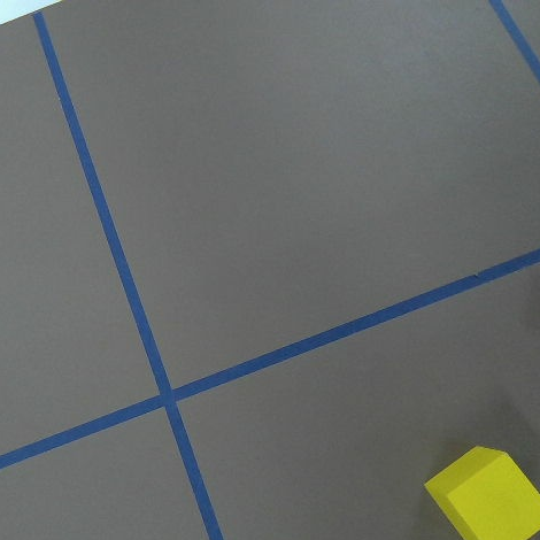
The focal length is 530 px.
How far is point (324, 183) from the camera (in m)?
0.463
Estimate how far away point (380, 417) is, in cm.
41.6
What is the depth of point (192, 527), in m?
0.411
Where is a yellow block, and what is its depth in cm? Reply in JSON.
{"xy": [490, 499], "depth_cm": 35.0}
